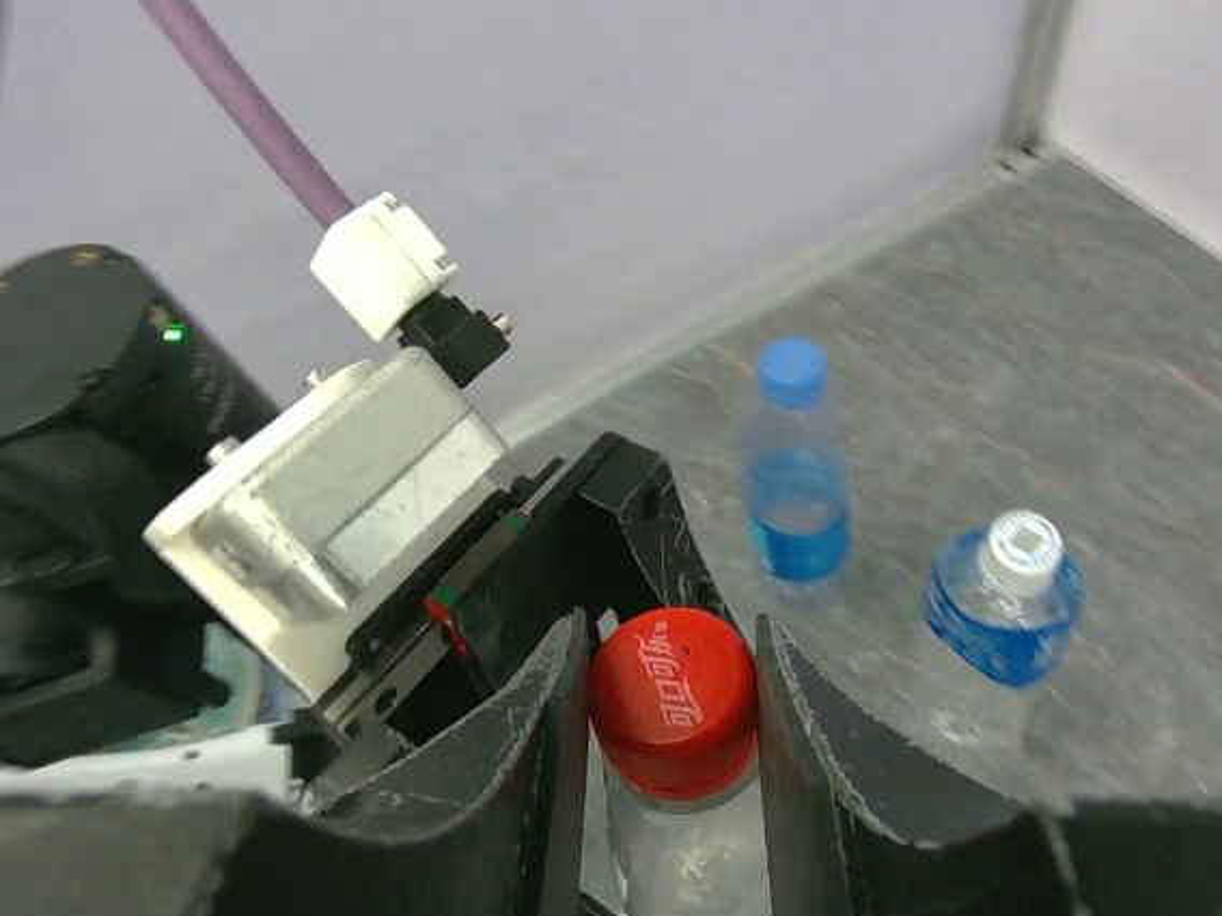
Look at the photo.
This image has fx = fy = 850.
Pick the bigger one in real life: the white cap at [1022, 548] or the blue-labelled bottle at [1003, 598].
The blue-labelled bottle
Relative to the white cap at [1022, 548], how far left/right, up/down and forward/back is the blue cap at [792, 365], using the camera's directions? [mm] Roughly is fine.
Left by 92 millimetres, up by 86 millimetres, forward by 50 millimetres
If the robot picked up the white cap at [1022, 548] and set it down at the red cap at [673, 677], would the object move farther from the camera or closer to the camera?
Closer
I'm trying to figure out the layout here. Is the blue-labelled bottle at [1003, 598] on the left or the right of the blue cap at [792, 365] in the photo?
Right
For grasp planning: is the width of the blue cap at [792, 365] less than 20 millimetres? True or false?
False
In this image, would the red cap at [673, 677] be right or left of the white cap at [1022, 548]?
Left
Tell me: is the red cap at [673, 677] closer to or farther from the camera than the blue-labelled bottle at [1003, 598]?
Closer
